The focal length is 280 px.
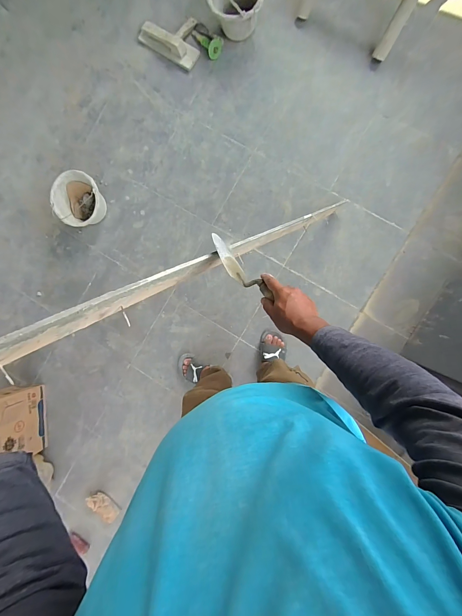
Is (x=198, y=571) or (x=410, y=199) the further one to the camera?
(x=410, y=199)

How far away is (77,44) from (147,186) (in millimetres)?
831

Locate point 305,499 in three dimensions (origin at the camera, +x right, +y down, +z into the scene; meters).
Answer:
(0.053, 0.137, 0.202)

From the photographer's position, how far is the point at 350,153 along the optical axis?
130.1cm

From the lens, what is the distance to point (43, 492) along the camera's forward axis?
35.0cm

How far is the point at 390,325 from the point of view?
1.291 metres

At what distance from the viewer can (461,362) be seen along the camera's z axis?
3.451 feet

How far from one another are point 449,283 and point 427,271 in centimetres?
9.9

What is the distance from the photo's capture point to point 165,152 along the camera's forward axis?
1.412 m

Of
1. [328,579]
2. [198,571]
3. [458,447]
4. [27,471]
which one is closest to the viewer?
[328,579]

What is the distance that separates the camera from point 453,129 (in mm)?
1313

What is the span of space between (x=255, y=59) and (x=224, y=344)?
1408mm

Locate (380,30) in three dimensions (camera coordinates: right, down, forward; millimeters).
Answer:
(664, -1231, 1248)

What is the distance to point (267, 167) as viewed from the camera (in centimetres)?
135.0

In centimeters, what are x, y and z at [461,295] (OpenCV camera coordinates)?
(95.1, -5.0, 115.9)

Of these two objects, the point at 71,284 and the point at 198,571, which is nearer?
the point at 198,571

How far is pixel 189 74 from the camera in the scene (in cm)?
140.4

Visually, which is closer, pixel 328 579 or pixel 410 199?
pixel 328 579

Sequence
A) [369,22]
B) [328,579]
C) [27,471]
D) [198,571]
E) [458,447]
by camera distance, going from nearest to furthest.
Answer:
[328,579], [198,571], [458,447], [27,471], [369,22]

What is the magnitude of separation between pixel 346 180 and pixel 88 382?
1.610 m

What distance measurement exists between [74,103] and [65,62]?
0.217m

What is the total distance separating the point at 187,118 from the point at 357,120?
2.653 feet

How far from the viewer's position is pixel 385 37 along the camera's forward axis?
1.240 metres
